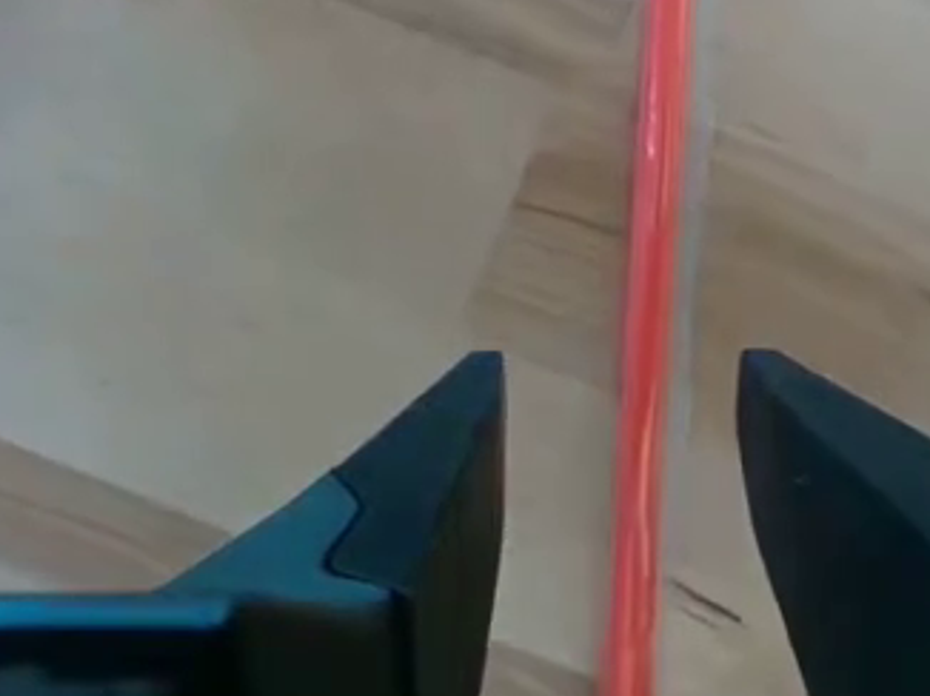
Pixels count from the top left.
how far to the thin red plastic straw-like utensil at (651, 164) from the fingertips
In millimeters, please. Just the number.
45

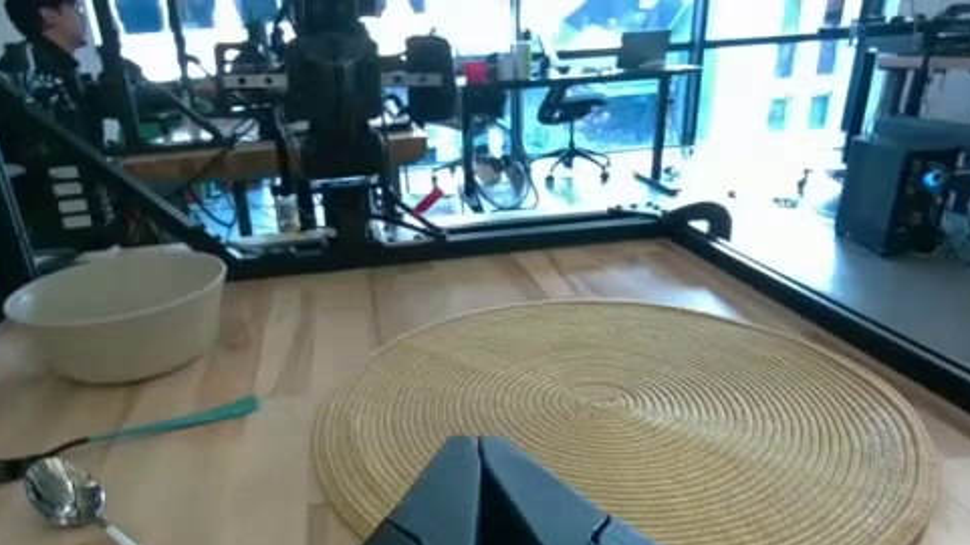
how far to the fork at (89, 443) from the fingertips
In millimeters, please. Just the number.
406

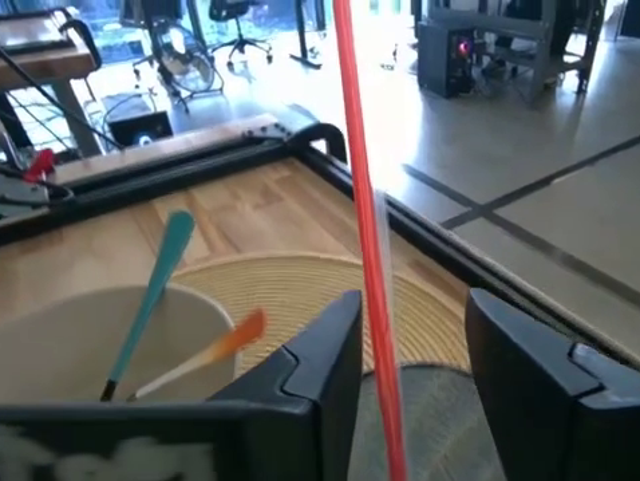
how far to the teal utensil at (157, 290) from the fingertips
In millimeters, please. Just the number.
230

